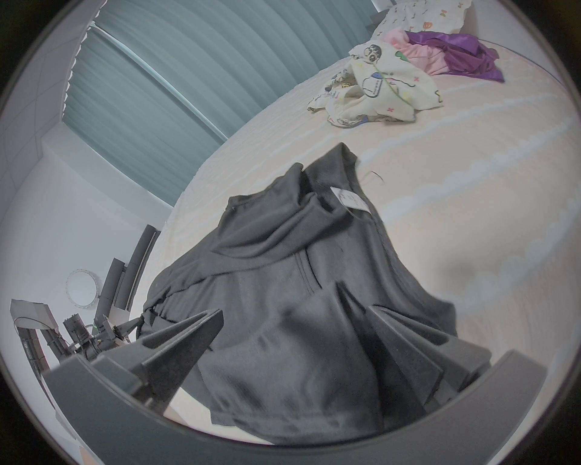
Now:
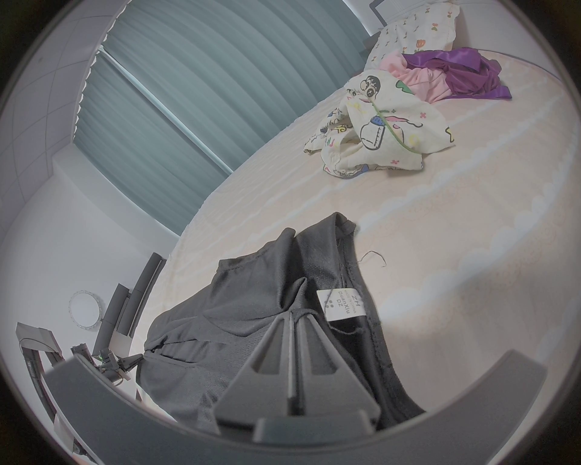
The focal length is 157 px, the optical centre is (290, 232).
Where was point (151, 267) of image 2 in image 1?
[145, 239]
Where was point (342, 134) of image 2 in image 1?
[346, 89]
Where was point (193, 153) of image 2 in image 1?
[188, 120]
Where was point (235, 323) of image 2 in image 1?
[247, 244]
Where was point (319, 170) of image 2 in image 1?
[322, 124]
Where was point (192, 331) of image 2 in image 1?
[199, 270]
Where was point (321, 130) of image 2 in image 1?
[326, 89]
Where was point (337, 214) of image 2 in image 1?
[342, 144]
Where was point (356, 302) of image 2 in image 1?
[362, 202]
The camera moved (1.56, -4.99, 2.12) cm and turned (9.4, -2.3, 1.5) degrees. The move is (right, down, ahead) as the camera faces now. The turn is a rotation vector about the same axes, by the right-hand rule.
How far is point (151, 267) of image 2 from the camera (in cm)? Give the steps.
In image 1: (145, 239)
Lens distortion: too large to triangulate
Depth ≈ 167.2 cm
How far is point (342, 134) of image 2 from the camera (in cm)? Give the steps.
In image 1: (346, 89)
Lens distortion: too large to triangulate
Depth ≈ 16.2 cm
